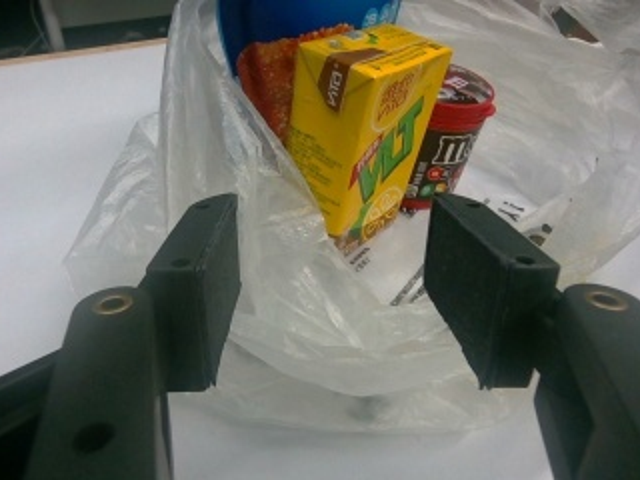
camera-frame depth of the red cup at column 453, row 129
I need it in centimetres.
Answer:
Approximately 24.3 centimetres.
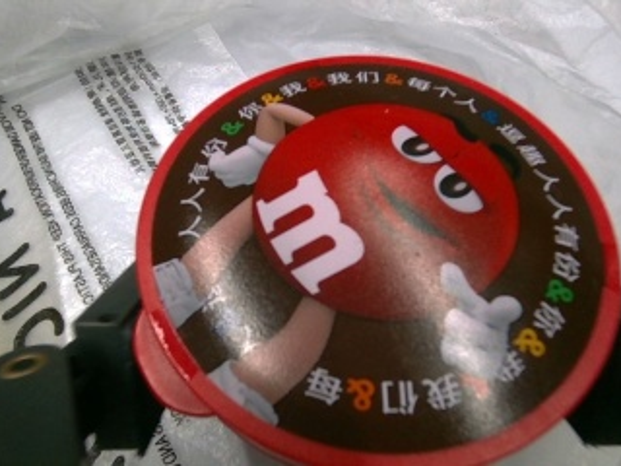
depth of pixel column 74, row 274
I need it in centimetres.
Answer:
Approximately 13.0 centimetres.
